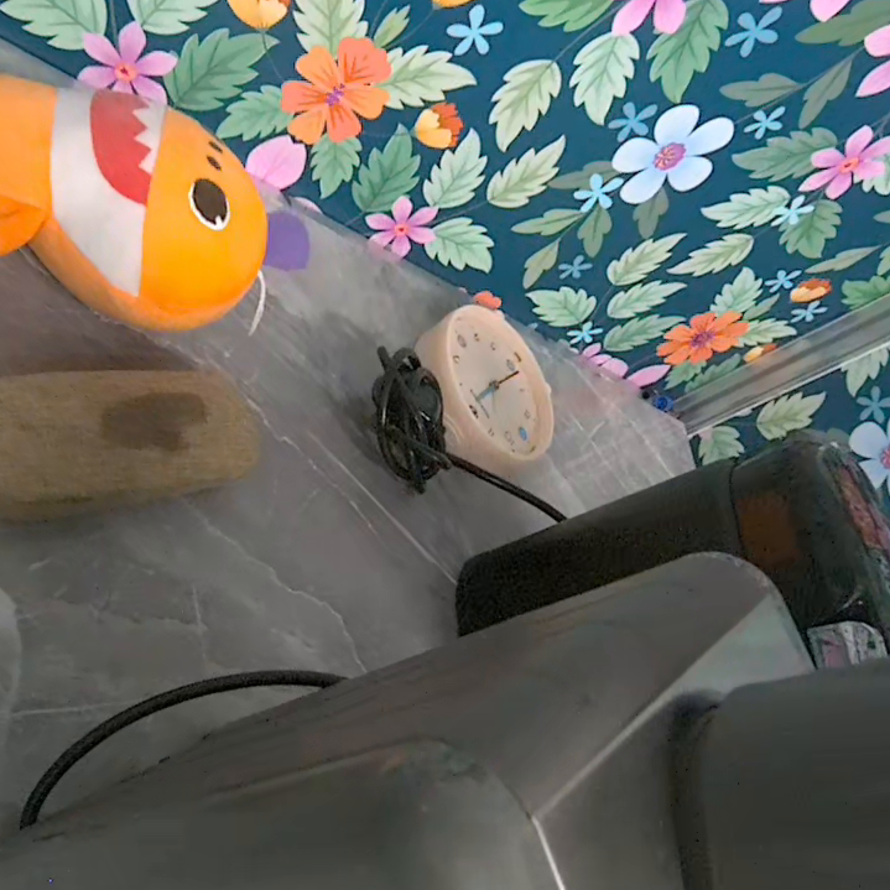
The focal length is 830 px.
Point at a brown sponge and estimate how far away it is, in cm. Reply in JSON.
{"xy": [108, 445], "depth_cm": 39.1}
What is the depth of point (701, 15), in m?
0.542
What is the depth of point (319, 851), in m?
0.142
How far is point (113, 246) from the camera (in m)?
0.388
